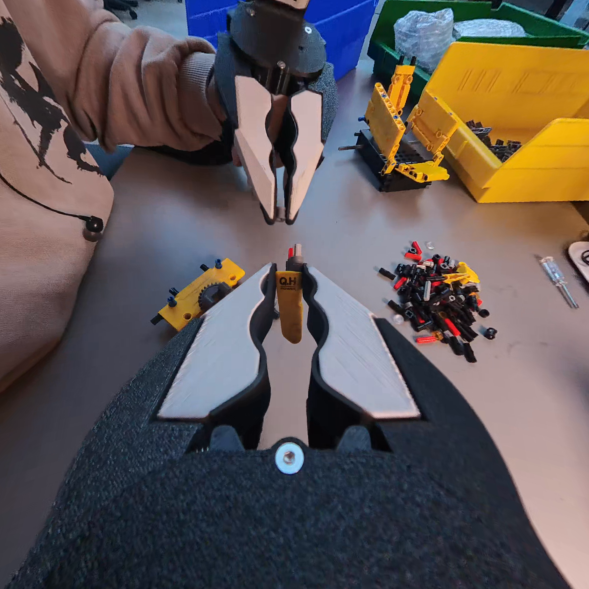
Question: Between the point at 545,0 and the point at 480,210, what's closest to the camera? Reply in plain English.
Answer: The point at 480,210 is the nearer one.

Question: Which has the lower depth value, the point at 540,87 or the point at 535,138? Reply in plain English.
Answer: Pretty sure it's the point at 535,138.

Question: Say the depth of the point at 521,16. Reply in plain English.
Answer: That's 49.4 cm.

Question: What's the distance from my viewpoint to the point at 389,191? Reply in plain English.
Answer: Estimated at 32.0 cm.

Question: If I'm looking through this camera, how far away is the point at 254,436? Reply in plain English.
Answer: 16.9 cm or so.

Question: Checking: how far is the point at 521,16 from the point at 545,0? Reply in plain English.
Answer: Approximately 588.4 cm.

